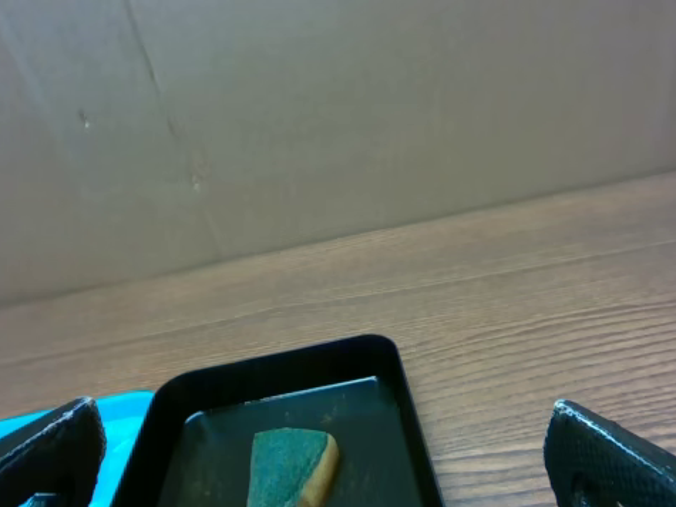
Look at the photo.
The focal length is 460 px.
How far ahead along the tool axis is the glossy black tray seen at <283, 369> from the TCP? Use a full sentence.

In the gripper's forward direction, the gap from the tips to the glossy black tray seen at <283, 369> measures 0.220 m.

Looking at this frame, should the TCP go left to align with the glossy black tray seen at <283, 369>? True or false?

true

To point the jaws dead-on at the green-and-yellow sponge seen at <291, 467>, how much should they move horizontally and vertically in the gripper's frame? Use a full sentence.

To line the gripper up with the green-and-yellow sponge seen at <291, 467> in its own frame, it should move 0.019 m left and 0.160 m down.

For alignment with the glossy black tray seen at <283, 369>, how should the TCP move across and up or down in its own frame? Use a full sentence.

To center the glossy black tray seen at <283, 369> on the tool axis, the gripper moves 0.031 m left and 0.161 m down.

